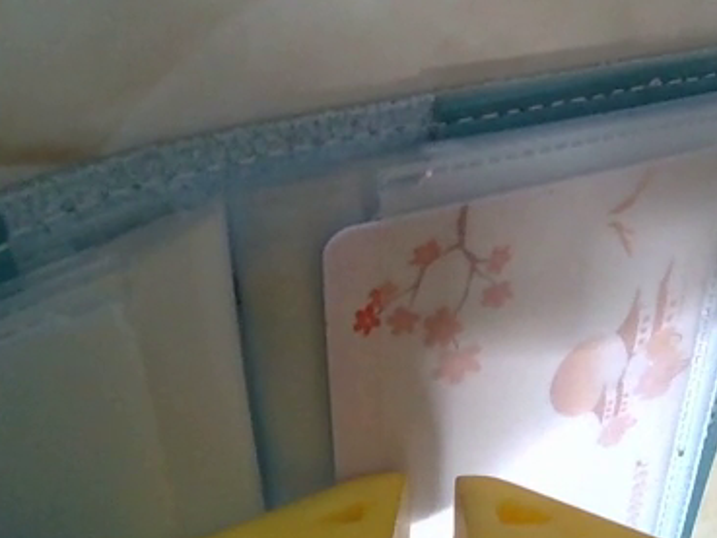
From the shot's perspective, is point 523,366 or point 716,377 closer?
point 523,366

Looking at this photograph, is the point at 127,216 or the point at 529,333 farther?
the point at 529,333

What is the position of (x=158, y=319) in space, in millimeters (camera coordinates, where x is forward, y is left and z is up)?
(72, 18, -5)

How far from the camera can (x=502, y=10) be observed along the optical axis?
79mm

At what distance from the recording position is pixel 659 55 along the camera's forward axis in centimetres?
9.1

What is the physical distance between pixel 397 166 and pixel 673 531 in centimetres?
9.5

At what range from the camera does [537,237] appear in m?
0.088

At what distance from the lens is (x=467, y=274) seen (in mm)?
85

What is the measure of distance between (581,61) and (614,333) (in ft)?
0.120

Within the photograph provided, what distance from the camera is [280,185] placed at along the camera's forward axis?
7.4 cm

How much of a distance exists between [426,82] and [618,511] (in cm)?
7.9

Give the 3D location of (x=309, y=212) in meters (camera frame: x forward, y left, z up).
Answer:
(0.076, 0.005, 0.006)

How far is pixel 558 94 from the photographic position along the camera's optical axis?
0.279 ft

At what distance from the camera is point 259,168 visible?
2.87 inches

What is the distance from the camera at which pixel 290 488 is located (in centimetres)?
8.8

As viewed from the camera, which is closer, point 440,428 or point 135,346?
point 135,346

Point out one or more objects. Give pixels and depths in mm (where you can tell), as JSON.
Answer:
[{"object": "blossom-printed credit card", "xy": [535, 323], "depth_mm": 93}, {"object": "clear sleeve", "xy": [593, 142]}]
